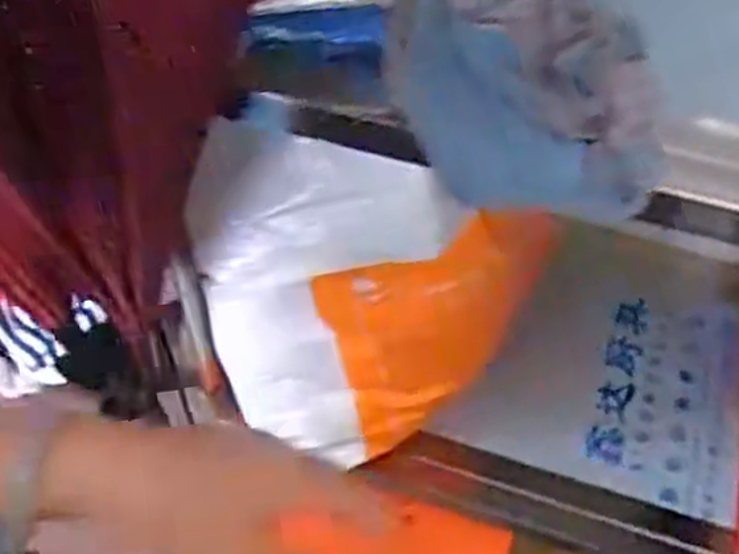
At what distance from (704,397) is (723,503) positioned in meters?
0.099

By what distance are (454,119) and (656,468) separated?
53.9 centimetres

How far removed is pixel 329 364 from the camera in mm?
754

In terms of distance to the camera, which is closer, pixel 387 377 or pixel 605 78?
pixel 605 78

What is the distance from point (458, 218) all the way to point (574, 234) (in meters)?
0.094

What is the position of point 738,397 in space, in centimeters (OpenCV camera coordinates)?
(36.0, 11.7, 91.5)

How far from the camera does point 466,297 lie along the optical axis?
0.706 metres

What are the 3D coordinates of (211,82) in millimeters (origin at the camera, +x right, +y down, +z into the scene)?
(-93, -115, 539)

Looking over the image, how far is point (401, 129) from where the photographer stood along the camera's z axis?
0.510m

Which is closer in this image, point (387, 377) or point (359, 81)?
point (359, 81)

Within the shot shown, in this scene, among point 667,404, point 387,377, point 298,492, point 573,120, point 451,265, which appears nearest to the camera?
point 298,492

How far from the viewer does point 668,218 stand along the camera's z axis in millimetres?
474

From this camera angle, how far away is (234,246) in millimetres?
663

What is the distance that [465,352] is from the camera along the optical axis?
753mm

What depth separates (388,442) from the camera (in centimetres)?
82.2

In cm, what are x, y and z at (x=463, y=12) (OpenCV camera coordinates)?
(5.0, -14.0, 48.4)

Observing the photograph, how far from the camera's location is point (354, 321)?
28.44 inches

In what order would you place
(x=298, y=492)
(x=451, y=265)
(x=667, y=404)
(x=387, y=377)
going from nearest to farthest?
1. (x=298, y=492)
2. (x=451, y=265)
3. (x=387, y=377)
4. (x=667, y=404)

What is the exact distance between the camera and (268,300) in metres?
0.705

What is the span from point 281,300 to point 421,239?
0.408ft

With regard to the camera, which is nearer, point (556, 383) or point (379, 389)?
point (379, 389)

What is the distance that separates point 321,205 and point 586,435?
1.433ft

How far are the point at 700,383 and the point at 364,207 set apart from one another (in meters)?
0.463
